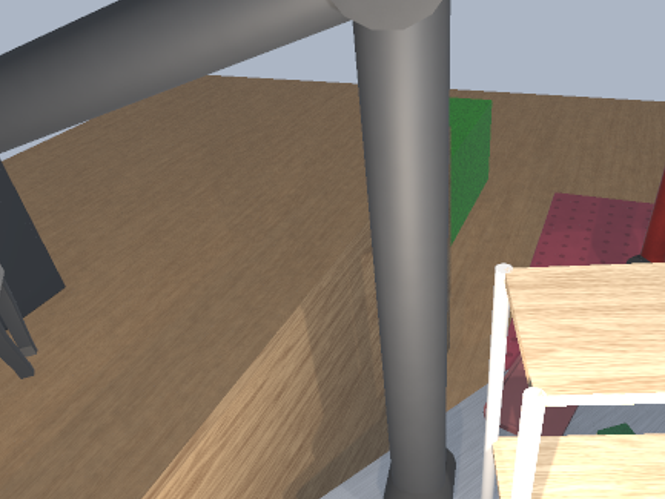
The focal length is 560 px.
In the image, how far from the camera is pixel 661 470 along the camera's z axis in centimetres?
60.6

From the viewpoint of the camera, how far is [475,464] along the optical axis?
956mm

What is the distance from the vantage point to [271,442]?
105.2 centimetres

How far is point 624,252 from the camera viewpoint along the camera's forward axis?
4.719 ft

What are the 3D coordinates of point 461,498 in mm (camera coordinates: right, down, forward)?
(219, 423, 905)

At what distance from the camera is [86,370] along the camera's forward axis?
99.10 inches

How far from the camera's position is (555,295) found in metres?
0.497

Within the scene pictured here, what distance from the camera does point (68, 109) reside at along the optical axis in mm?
486

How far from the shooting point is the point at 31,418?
7.599ft

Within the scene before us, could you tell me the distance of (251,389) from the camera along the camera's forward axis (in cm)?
96.3
